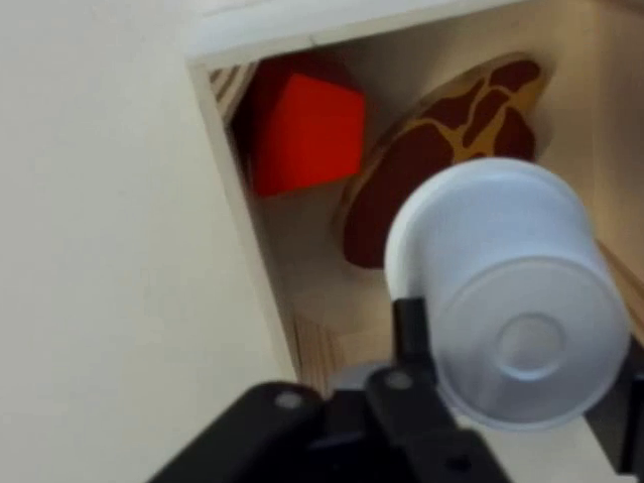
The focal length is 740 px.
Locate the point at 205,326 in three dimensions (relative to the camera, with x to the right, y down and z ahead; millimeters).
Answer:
(-45, 33, 288)

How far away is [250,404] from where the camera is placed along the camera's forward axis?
117mm

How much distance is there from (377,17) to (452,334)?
9.1 centimetres

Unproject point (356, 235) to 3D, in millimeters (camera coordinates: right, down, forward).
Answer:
(13, -2, 268)

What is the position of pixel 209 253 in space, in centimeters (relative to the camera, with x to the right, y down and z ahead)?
(-4.1, 0.5, 27.5)

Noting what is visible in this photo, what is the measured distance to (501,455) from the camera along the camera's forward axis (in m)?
0.338

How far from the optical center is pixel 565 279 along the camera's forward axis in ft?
0.416

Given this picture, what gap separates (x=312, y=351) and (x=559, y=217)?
0.152m

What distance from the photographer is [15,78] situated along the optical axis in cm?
24.2

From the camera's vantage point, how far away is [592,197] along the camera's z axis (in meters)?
0.280

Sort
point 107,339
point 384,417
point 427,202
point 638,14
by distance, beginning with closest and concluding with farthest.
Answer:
point 384,417
point 427,202
point 638,14
point 107,339

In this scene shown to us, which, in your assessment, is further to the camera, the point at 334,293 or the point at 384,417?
the point at 334,293

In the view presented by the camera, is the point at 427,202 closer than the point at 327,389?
Yes

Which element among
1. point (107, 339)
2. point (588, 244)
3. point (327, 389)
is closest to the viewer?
point (588, 244)

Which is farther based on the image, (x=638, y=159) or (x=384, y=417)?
(x=638, y=159)

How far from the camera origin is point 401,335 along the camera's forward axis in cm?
14.6

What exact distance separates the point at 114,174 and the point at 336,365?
10.8cm

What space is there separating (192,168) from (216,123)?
6.9cm

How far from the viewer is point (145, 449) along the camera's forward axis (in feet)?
1.019

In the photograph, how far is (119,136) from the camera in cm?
25.3

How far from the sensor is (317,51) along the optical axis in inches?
9.54

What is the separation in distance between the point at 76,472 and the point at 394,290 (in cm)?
19.7

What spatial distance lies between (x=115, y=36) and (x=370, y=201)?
0.325 feet
